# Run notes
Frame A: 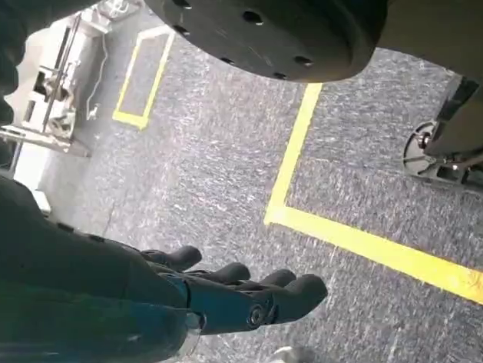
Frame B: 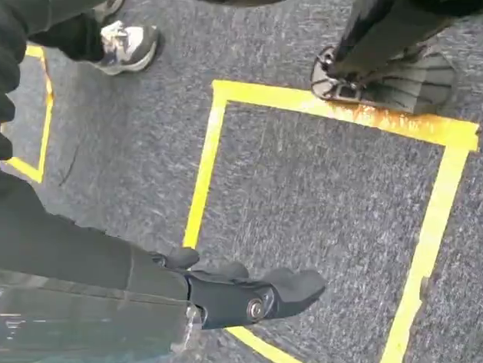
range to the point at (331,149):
38.4cm
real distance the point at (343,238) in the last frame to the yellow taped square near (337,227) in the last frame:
1.3cm
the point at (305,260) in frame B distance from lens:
39.7cm
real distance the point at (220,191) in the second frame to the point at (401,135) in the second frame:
23.8cm
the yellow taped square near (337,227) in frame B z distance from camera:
37.7cm
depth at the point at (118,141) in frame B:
59.1cm
